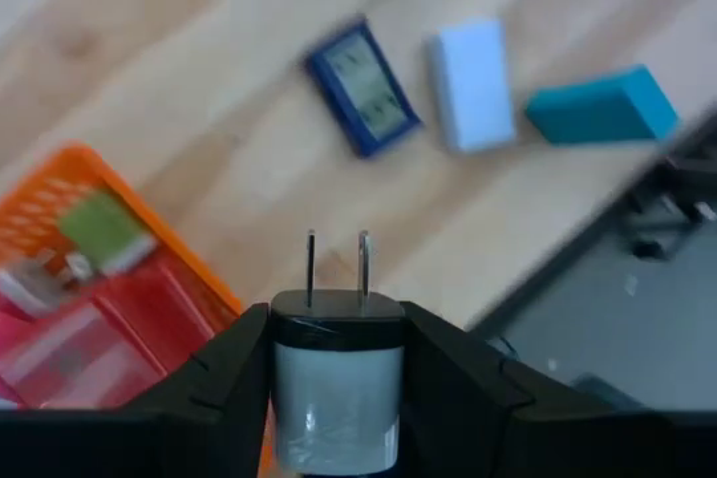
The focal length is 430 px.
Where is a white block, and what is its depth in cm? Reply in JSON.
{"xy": [466, 48], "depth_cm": 21.2}
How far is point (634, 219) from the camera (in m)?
0.267
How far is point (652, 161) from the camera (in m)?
0.262
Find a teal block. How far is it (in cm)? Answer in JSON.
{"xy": [614, 108], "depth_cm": 19.3}
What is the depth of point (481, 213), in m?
0.245
